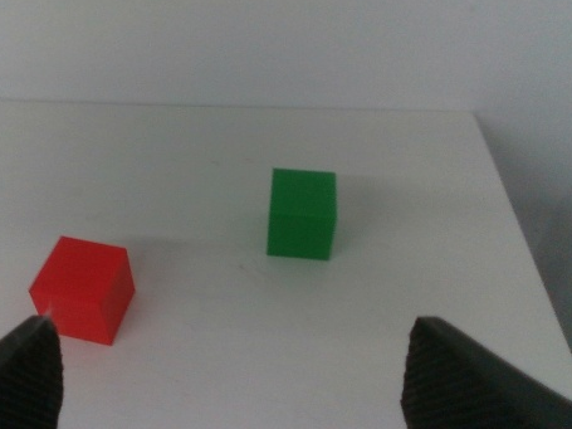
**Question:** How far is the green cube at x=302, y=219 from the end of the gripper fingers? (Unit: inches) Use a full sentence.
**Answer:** Measured at the fingertips, my distance to the green cube at x=302, y=219 is 12.4 inches.

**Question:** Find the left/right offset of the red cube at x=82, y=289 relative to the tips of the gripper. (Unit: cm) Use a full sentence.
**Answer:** The lateral move that lines the hand up with the red cube at x=82, y=289 is 9.1 centimeters left.

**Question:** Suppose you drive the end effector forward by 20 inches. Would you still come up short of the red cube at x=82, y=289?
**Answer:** No.

